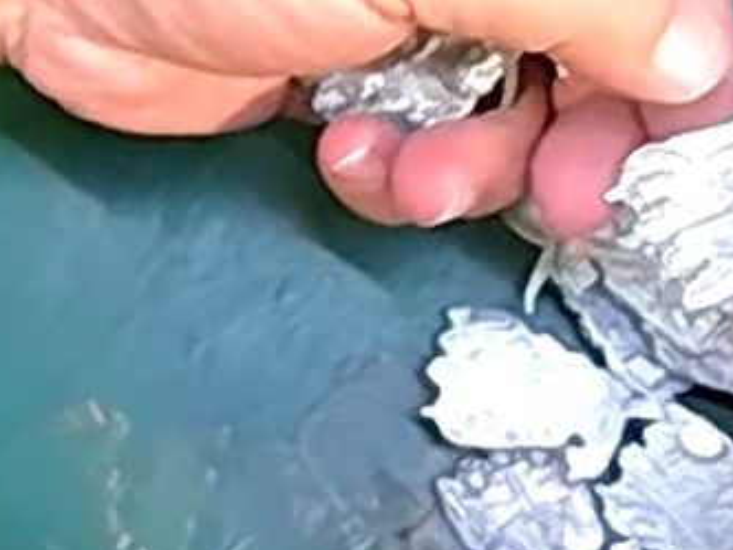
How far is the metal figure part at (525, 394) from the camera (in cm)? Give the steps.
Edges: (426, 364), (626, 425)
Real size ≈ 3.5 cm
Size in the image = sqrt((626 - 426)^2 + (425 - 364)^2) = 209 px
Focal length ≈ 1580 px
Distance from the camera = focal length * real size / size in the image = 1580 * 3.5 / 209 = 26.5 cm
